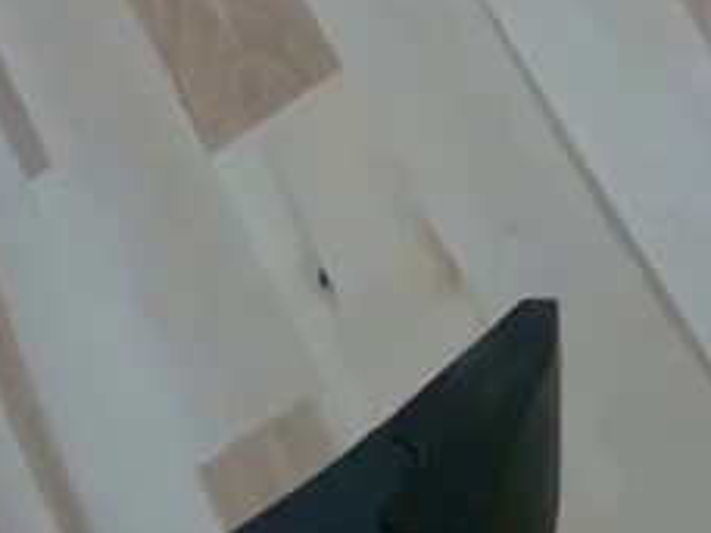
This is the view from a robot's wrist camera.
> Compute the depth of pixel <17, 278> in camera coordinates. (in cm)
Approximately 31.9 centimeters
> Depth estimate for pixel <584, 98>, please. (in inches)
Approximately 10.2 inches
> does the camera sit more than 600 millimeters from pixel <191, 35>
Nope
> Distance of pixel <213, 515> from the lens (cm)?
Approximately 28.9 centimeters
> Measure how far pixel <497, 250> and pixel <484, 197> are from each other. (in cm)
Approximately 1.5 centimeters
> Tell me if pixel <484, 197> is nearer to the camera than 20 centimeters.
Nope
